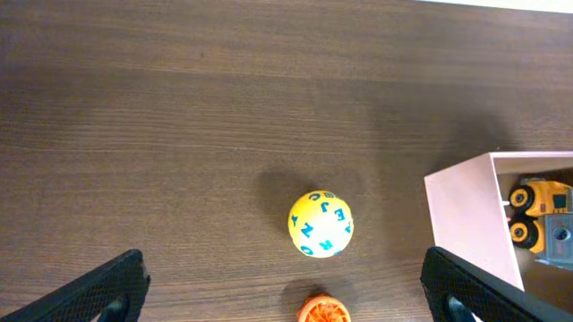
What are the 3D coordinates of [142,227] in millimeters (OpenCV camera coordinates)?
(-156, 71, 310)

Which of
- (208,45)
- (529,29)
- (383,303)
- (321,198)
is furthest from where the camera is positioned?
(529,29)

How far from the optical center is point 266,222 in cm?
32.8

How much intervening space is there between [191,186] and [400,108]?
0.288 metres

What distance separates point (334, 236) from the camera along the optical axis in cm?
27.1

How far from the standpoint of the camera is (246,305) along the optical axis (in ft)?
0.989

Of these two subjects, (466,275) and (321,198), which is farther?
(321,198)

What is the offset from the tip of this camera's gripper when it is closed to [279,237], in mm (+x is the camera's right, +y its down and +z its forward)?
(-9, 51, 230)

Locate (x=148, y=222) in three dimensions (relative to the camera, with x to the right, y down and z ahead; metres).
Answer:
(-0.151, 0.065, 0.312)

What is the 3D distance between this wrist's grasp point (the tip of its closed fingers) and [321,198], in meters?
0.193

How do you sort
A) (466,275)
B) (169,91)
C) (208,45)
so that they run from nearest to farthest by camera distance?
1. (466,275)
2. (169,91)
3. (208,45)

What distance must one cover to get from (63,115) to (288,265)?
1.015ft

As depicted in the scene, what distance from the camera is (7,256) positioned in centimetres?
28.6

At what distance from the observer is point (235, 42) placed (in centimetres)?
38.9

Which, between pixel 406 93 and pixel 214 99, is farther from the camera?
pixel 406 93

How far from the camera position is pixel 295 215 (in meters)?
0.286

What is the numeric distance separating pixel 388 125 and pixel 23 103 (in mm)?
439

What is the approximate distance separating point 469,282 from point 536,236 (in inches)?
14.00

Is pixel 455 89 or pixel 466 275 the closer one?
pixel 466 275

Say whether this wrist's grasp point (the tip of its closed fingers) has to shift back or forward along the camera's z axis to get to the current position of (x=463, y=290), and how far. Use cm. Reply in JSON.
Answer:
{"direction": "back", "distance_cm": 2.0}

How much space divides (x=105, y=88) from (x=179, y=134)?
0.353ft

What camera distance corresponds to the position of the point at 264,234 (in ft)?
1.063

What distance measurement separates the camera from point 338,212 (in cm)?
27.7

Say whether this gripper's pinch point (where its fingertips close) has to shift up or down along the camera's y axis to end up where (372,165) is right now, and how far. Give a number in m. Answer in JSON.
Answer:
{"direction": "up", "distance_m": 0.030}

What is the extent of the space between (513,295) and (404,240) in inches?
11.86

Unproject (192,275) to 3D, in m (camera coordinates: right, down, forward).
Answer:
(-0.101, 0.119, 0.303)

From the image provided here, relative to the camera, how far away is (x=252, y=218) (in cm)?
32.7
